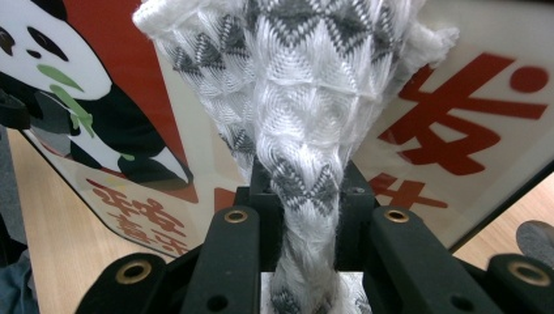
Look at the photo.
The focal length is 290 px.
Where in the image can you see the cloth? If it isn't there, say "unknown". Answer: [307, 79]
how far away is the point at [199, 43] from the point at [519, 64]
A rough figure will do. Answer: Approximately 3 inches.
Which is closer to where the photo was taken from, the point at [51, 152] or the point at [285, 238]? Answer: The point at [285, 238].
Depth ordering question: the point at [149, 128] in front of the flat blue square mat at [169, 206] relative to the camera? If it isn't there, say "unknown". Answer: unknown
